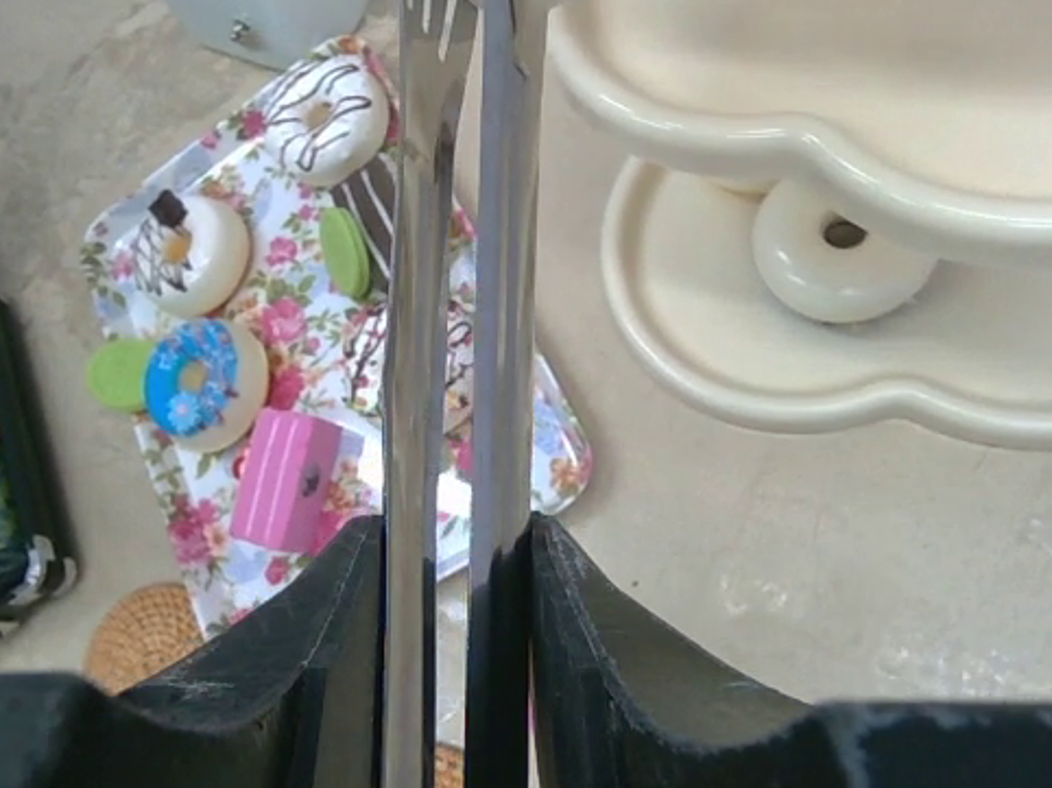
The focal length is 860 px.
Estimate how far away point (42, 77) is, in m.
0.586
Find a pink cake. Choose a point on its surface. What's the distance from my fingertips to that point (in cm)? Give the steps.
Where the fingertips would meet: at (456, 533), depth ≈ 14.9 cm
Pink cake: at (295, 448), depth ≈ 40.7 cm
Forward = object depth - fingertip depth = 40.7 - 14.9 = 25.8 cm
Right of the fingertips ≈ -7.8 cm
Down from the fingertips ≈ -0.9 cm
Total distance = sqrt(forward^2 + right^2 + down^2) = sqrt(25.8^2 + (-7.8)^2 + (-0.9)^2) = 27.0 cm
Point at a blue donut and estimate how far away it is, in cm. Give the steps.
Pixel: (182, 411)
Opposite edges: (192, 324), (192, 435)
Size in the image = 435 - 324 = 111 px
Real size ≈ 5.9 cm
Distance = focal length * real size / size in the image = 860 * 5.9 / 111 = 45.7 cm
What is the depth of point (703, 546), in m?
0.357
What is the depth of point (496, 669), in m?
0.120
